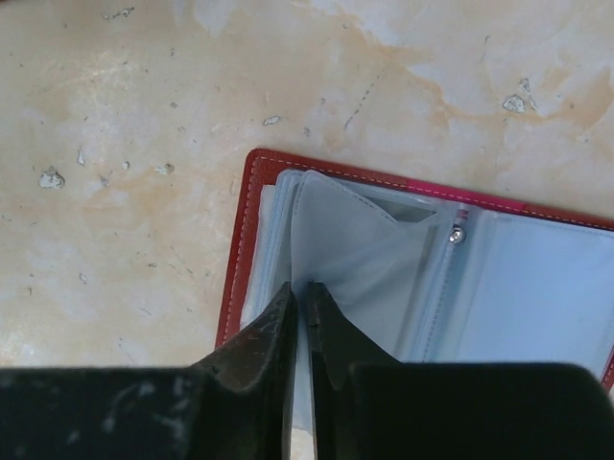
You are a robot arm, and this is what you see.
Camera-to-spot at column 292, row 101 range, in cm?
14.6

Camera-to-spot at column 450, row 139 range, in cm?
14.7

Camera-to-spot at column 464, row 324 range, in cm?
15.7

